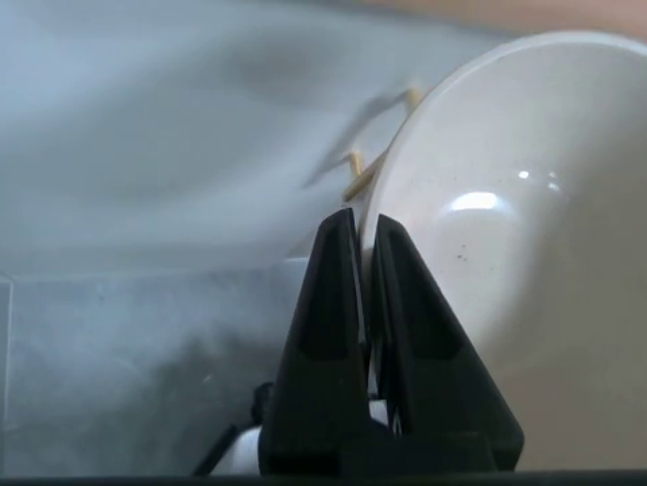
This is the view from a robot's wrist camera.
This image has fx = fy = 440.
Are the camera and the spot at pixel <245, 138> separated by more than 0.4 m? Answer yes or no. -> No.
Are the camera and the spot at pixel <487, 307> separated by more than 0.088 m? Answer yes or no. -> Yes.
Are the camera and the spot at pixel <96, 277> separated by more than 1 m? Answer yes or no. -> No.
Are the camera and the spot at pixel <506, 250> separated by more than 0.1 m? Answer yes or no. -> Yes.
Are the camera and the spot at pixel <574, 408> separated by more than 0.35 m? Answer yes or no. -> No.
